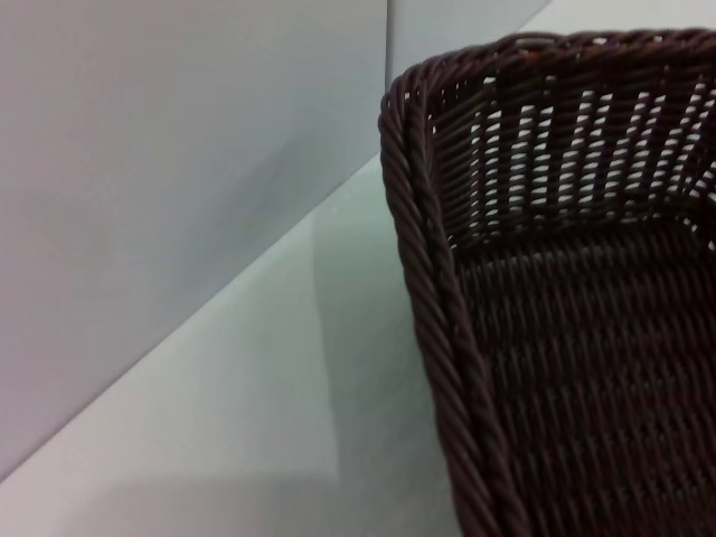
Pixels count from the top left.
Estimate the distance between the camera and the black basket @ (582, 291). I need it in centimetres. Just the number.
33.2
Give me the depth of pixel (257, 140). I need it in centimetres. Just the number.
28.8
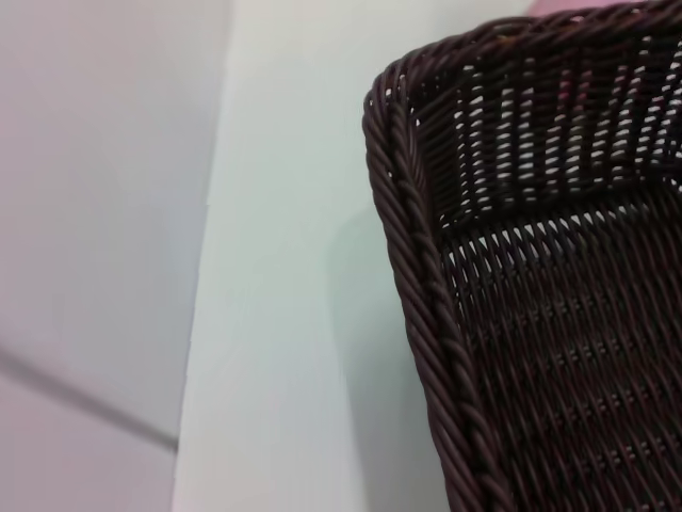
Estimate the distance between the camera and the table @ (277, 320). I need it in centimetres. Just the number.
39.3
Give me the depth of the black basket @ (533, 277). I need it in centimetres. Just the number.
36.6
